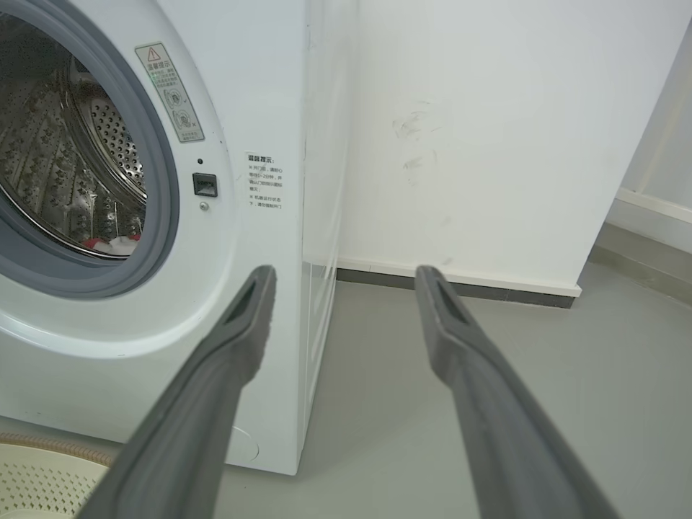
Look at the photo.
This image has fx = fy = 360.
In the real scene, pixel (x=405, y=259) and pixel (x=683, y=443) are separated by 70.6 centimeters, point to point.
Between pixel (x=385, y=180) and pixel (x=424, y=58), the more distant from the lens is pixel (x=385, y=180).
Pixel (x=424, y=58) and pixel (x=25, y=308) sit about 85.9 centimeters from each other.
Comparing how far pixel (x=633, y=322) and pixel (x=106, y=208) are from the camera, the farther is pixel (x=633, y=322).
